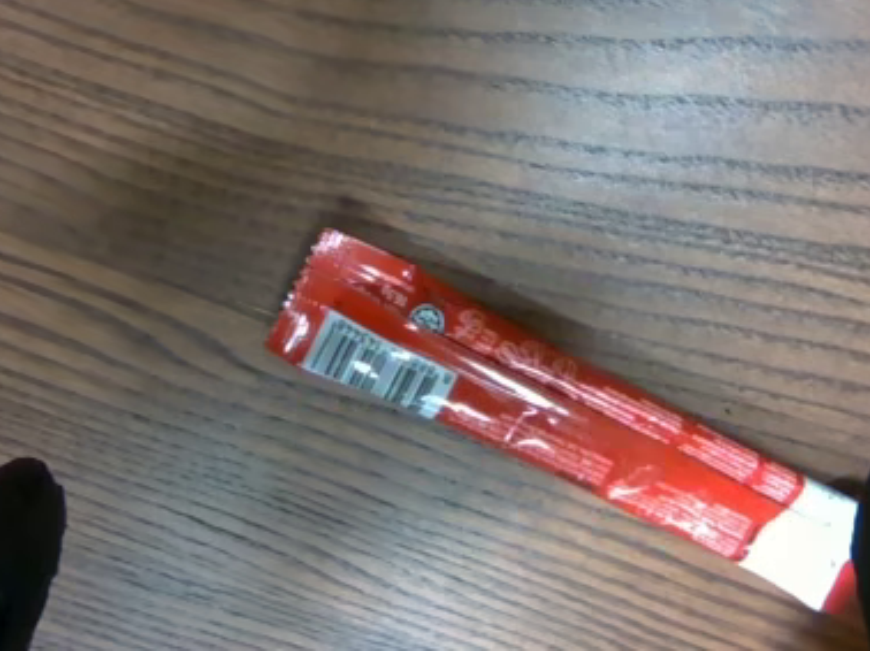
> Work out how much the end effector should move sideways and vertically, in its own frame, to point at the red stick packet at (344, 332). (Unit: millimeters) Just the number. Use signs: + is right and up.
-22, -21
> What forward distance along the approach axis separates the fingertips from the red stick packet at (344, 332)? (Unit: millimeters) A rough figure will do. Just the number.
71
